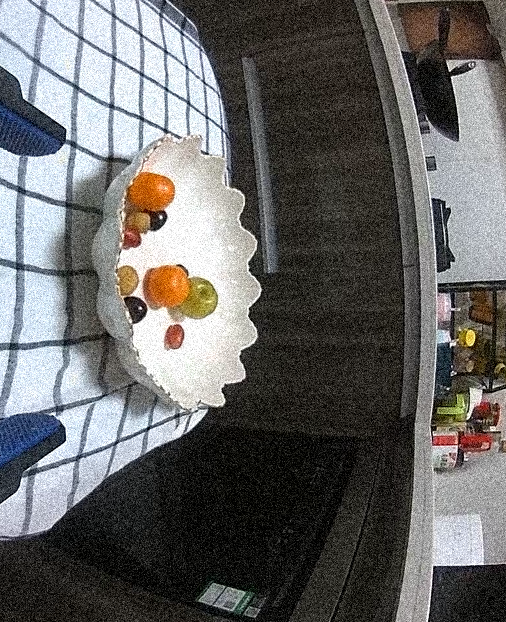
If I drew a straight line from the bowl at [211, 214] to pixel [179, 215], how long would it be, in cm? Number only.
4.5
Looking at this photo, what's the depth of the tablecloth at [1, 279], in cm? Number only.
24.7
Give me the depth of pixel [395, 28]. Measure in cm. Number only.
121.3
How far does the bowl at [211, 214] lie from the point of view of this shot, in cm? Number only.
49.7
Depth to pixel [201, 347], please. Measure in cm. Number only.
47.7
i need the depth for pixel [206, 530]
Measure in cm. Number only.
59.8
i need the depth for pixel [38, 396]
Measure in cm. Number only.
27.4
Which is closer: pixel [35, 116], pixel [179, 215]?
pixel [35, 116]
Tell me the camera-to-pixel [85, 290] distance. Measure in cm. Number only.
33.1
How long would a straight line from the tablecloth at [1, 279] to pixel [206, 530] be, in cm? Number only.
53.5
